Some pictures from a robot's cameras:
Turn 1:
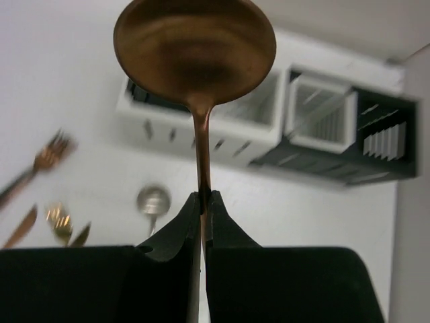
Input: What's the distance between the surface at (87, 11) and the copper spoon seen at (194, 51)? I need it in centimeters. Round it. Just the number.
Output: 42
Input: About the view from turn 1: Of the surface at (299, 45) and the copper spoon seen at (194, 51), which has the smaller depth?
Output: copper spoon seen at (194, 51)
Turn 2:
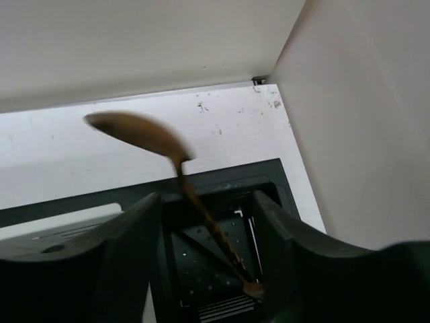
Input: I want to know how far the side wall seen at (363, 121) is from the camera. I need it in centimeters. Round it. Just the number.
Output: 24
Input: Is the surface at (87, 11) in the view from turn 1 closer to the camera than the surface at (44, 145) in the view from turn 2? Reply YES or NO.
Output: NO.
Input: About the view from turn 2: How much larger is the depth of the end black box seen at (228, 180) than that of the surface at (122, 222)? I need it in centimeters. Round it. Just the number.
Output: 7
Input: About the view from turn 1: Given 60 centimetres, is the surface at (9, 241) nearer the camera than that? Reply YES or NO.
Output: YES.
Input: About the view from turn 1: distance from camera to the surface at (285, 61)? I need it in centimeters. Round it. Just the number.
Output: 48
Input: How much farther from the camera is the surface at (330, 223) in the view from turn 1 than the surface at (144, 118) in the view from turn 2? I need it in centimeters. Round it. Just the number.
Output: 11
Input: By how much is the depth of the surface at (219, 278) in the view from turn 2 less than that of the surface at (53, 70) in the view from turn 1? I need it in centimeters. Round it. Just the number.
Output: 14
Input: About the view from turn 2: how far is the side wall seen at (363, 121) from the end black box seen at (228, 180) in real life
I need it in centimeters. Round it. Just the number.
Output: 15
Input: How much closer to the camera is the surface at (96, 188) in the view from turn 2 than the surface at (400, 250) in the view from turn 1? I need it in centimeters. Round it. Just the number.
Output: 16
